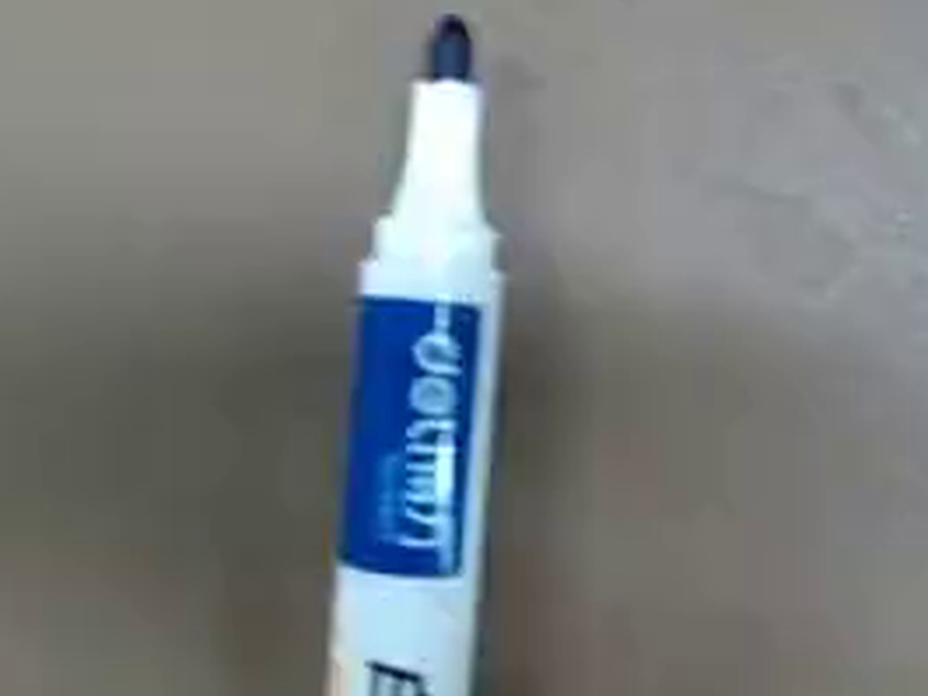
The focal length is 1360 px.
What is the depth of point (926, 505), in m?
0.147
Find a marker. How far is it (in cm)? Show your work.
Pixel: (404, 585)
Opposite edges: (332, 628), (478, 640)
Span in pixels = sqrt((478 - 332)^2 + (640 - 628)^2) = 146 px
Real span ≈ 1.5 cm
Distance from the camera = focal length * real span / span in pixels = 1360 * 1.5 / 146 = 14.0 cm
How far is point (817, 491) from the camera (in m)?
0.148
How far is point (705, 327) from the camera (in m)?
0.148
